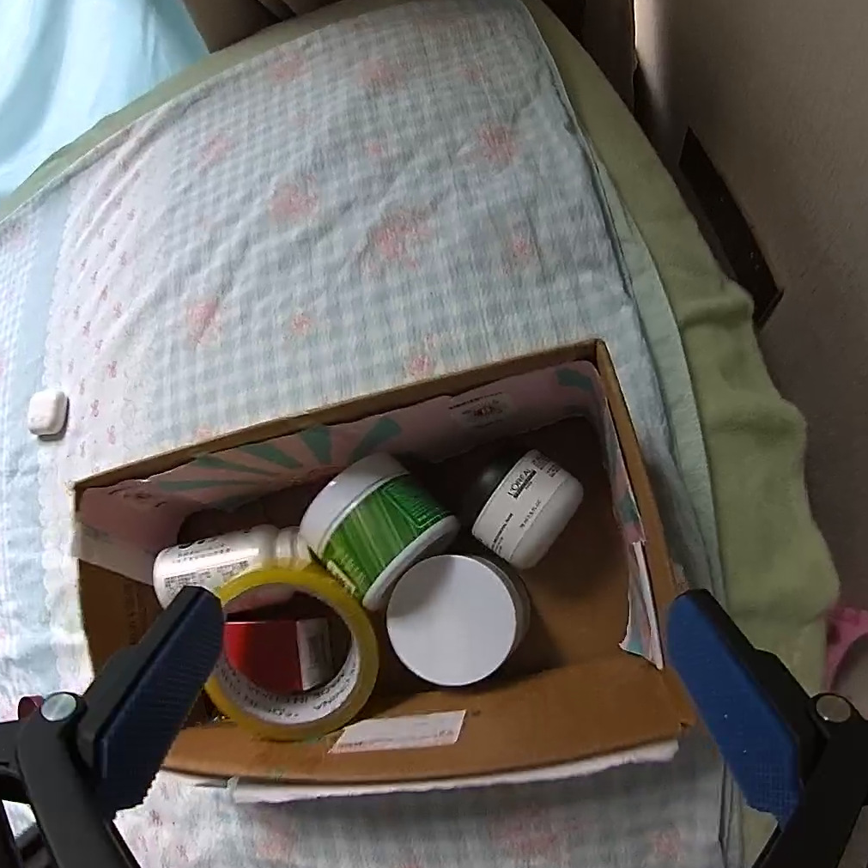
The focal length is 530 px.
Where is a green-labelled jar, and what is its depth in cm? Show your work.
Pixel: (381, 524)
Endpoints: (329, 570), (419, 484)
Apparent span = sqrt((419 - 329)^2 + (570 - 484)^2) = 124 px
True span ≈ 6.3 cm
Distance from the camera = focal length * true span / apparent span = 530 * 6.3 / 124 = 26.9 cm
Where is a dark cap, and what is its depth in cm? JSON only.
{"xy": [491, 479], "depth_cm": 25.1}
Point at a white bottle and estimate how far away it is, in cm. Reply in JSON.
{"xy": [217, 556], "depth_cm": 28.2}
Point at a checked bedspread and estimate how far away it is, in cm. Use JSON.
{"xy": [312, 245], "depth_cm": 36.7}
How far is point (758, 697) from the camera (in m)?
0.067
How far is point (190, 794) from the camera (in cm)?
30.6
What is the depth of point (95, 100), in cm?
63.8
